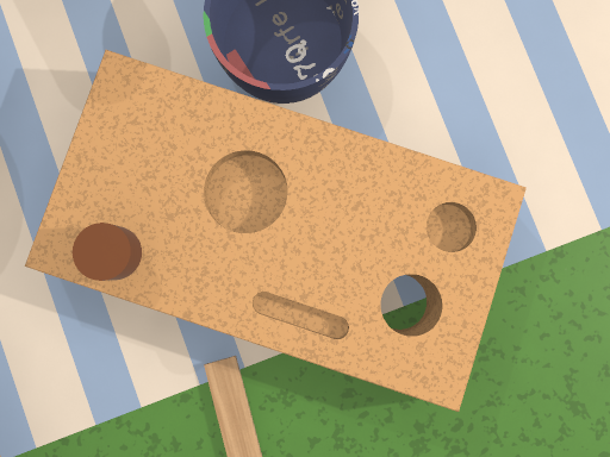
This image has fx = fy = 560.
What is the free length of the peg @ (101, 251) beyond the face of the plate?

About 17 mm

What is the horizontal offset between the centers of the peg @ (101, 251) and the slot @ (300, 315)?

About 88 mm

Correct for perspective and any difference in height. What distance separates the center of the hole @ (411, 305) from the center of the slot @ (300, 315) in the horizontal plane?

About 50 mm

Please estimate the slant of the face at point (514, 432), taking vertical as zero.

About 90 deg

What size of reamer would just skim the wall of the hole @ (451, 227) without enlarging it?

About 23 mm

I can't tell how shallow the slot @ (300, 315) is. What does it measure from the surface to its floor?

About 5 mm

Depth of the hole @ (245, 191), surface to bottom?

About 10 mm

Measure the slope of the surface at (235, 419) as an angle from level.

About 0 deg

